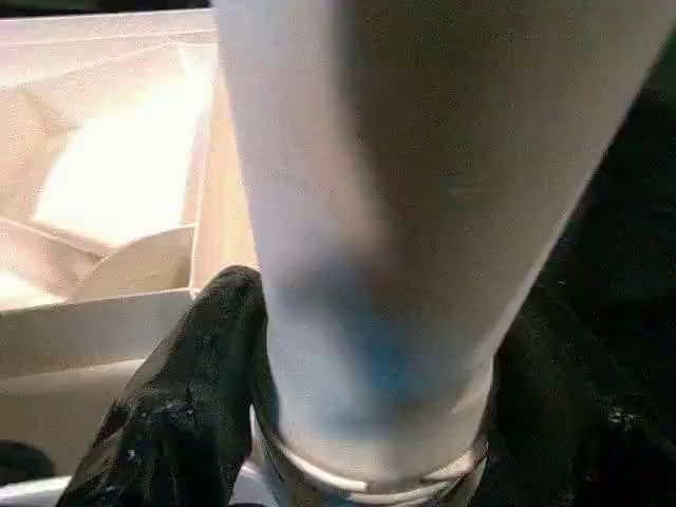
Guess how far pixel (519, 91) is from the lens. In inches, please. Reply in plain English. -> From the viewpoint of this photo, pixel (519, 91) is 1.6 in away.
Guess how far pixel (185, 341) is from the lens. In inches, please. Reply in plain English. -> From the viewpoint of this photo, pixel (185, 341) is 2.8 in away.
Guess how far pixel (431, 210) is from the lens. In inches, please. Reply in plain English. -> From the viewpoint of this photo, pixel (431, 210) is 1.9 in away.
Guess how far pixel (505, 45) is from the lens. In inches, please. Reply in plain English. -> From the viewpoint of this photo, pixel (505, 45) is 1.5 in away.
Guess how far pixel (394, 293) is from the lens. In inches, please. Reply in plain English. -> From the viewpoint of this photo, pixel (394, 293) is 2.2 in away.
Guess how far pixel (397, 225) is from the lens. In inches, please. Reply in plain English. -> From the viewpoint of this photo, pixel (397, 225) is 1.9 in away.
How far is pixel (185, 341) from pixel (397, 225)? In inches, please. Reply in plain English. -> The distance separating pixel (185, 341) and pixel (397, 225) is roughly 1.7 in.
